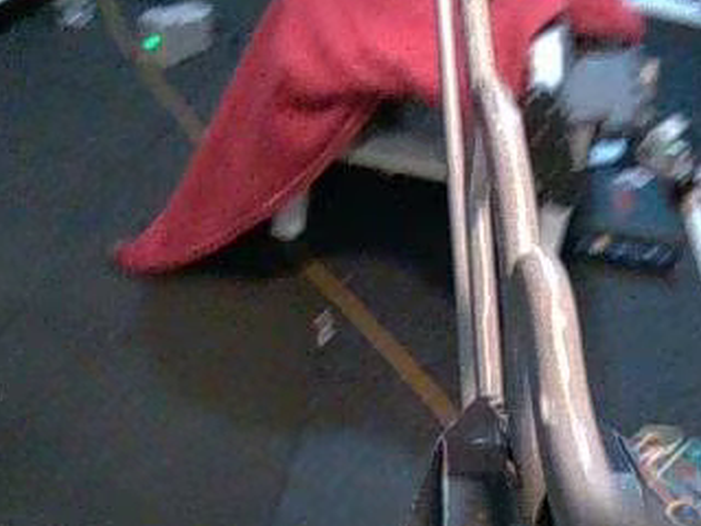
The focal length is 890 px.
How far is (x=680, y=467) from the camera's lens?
1218 mm

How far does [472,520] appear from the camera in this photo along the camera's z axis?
78mm

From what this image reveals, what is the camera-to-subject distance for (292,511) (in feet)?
3.60

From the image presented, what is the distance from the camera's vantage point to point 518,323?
9.6 centimetres

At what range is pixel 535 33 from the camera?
118.7 centimetres

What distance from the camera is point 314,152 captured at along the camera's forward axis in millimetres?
1255

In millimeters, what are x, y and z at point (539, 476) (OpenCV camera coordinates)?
(18, 20, 82)

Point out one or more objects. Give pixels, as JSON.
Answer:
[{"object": "thin metal hanger", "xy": [483, 161]}]

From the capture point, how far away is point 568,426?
0.08 m

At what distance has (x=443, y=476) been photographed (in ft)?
0.28
